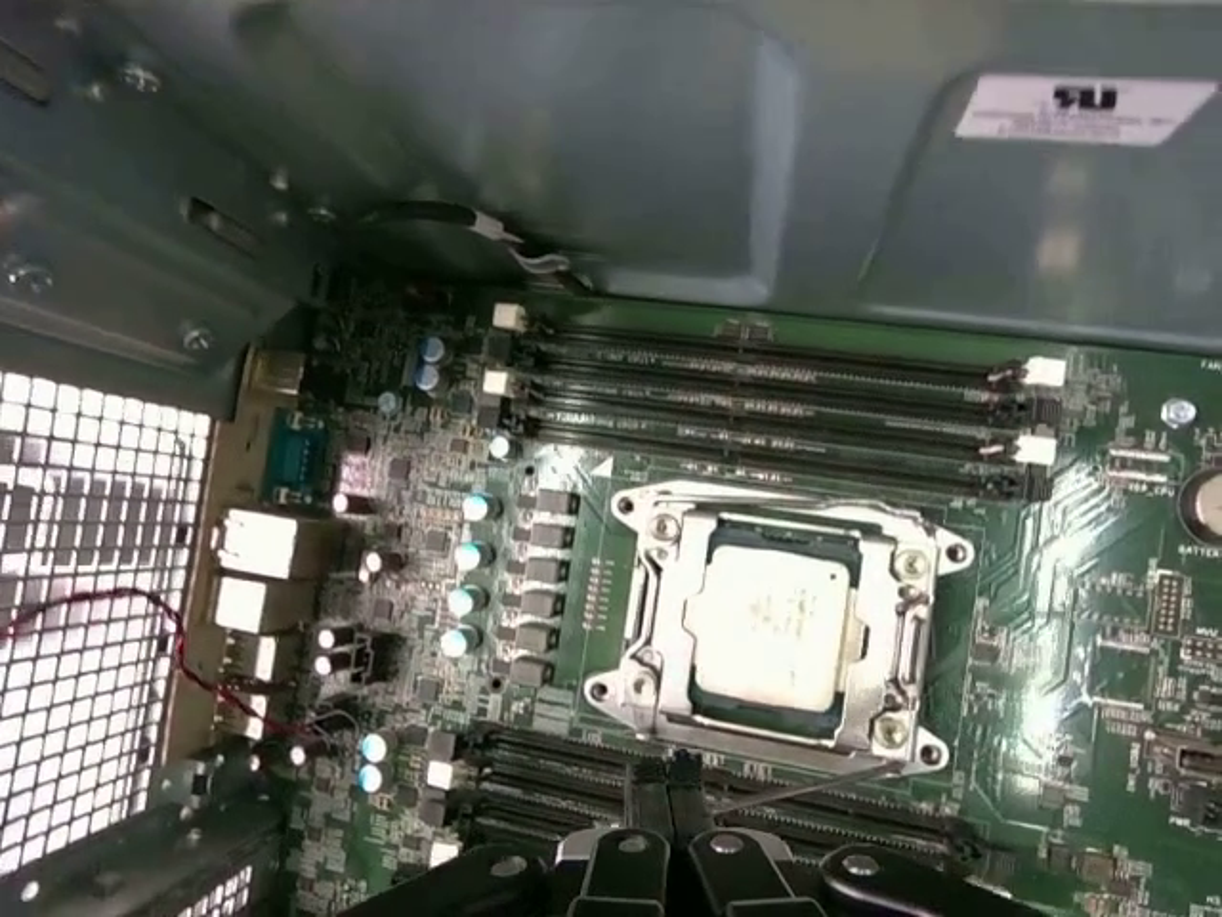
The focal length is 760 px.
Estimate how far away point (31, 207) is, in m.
0.13
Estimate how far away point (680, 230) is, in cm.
18.8
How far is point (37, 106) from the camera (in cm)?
12.5
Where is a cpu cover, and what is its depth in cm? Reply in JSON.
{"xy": [896, 652], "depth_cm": 20.5}
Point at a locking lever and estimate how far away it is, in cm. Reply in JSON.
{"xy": [825, 786], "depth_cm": 21.0}
